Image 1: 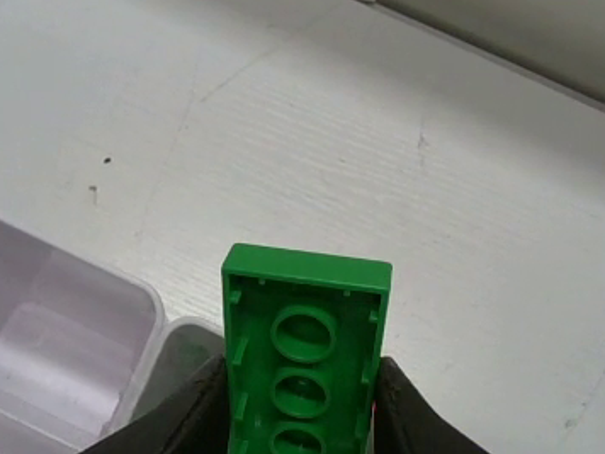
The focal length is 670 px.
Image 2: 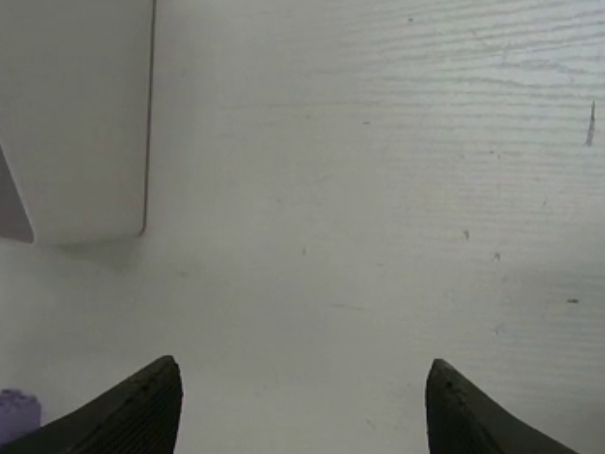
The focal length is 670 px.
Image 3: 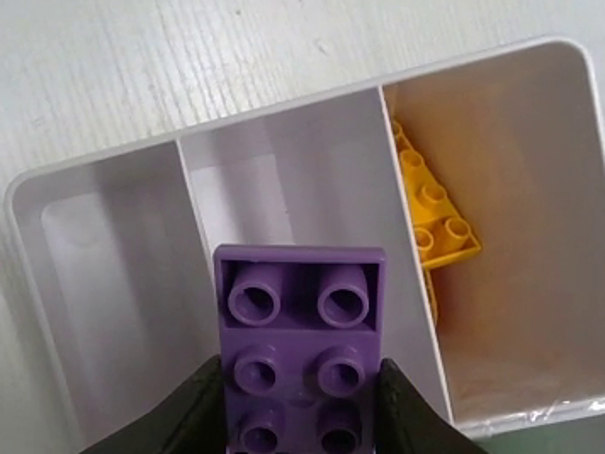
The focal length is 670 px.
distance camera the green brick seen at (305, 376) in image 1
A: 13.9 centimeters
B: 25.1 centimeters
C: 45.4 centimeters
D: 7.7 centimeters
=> A
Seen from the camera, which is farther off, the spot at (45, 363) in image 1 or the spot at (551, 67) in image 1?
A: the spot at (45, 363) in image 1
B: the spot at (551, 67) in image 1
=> B
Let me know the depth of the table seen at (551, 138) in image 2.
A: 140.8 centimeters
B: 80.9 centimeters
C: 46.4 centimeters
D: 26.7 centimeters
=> D
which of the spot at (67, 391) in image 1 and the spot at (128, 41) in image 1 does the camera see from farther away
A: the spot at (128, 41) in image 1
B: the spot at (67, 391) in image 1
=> A
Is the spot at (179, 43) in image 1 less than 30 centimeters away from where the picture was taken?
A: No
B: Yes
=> A
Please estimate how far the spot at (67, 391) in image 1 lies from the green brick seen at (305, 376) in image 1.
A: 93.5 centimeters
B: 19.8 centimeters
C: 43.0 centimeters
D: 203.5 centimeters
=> B
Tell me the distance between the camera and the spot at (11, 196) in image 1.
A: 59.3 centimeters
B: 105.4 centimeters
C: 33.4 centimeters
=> C
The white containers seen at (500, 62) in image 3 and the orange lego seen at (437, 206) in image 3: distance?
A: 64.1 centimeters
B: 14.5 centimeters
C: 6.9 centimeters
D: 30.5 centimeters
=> C
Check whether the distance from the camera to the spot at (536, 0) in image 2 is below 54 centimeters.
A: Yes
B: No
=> A
